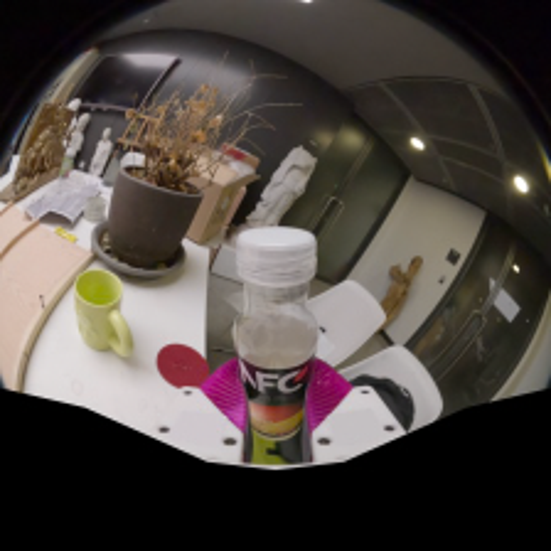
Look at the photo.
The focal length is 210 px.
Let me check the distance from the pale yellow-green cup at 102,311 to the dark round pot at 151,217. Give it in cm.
22.5 cm
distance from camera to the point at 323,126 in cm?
222.2 cm
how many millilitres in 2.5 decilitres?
2.5 decilitres is 250 millilitres.
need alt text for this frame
A gripper with magenta fingers holds a clear capped bottle beside a white table in a room with statues.
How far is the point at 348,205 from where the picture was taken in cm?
312.6 cm
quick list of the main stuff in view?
bottle, mug, potted dried plant, statues, box, papers, white chairs
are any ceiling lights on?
yes, a few are lit
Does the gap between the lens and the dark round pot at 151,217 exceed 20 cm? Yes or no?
yes
